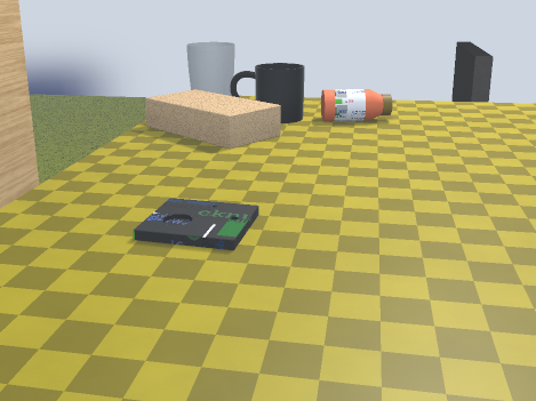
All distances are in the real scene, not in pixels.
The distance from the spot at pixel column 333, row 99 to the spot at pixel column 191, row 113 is 21 cm.
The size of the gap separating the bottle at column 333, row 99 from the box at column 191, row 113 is 9 cm.
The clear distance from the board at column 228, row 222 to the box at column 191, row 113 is 20 cm.
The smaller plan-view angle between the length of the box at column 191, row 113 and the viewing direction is 46°.
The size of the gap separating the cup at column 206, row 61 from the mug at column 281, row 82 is 3 cm.
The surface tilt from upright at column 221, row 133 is 0°.
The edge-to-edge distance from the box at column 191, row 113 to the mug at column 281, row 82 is 4 cm.
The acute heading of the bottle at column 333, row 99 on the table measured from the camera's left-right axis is 2°.
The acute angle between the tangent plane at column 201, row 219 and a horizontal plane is 0°.
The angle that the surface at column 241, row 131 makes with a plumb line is 0°.
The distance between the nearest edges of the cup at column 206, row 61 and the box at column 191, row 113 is 3 cm.
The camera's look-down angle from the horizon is 20°.
